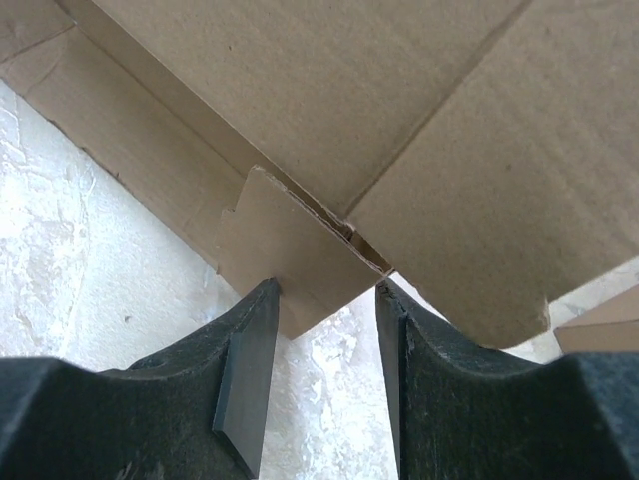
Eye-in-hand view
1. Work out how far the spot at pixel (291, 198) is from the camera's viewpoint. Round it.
Roughly 0.11 m from the viewpoint.
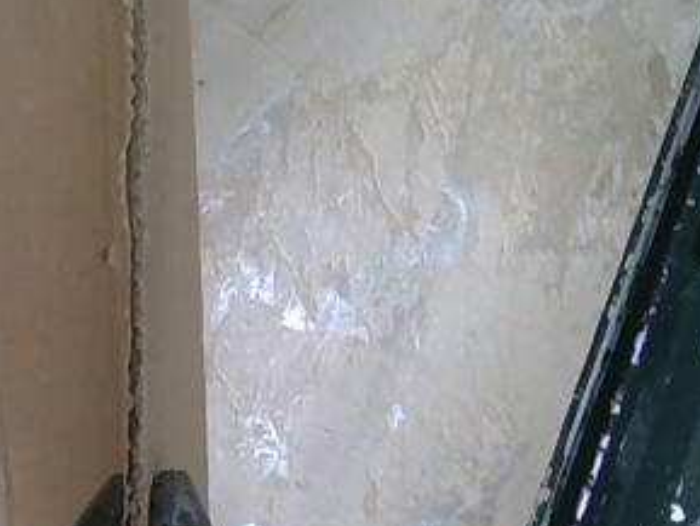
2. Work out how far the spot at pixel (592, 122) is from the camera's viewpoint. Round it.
Roughly 0.41 m from the viewpoint.
